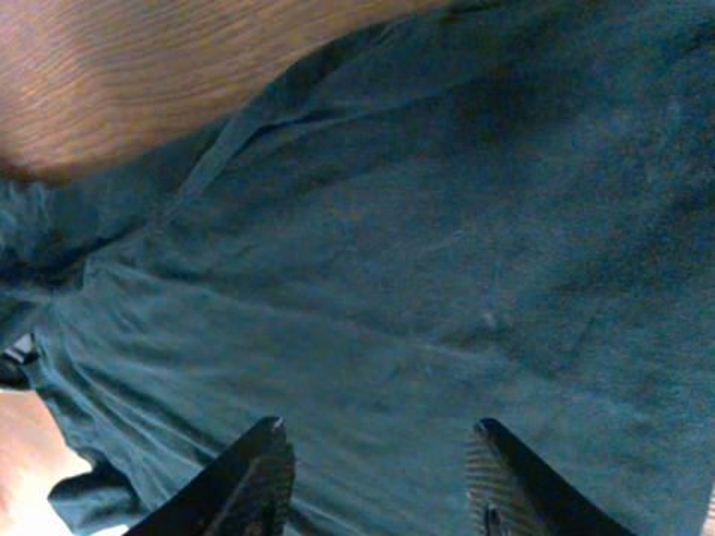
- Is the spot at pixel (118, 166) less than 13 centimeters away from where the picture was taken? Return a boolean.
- False
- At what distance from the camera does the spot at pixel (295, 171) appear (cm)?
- 19.7 centimeters
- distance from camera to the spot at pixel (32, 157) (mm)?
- 344 millimeters
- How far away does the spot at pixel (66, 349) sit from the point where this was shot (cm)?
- 41.3 centimeters
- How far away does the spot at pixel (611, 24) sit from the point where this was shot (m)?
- 0.116 meters
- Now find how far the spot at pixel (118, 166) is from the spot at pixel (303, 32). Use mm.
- 157 millimeters
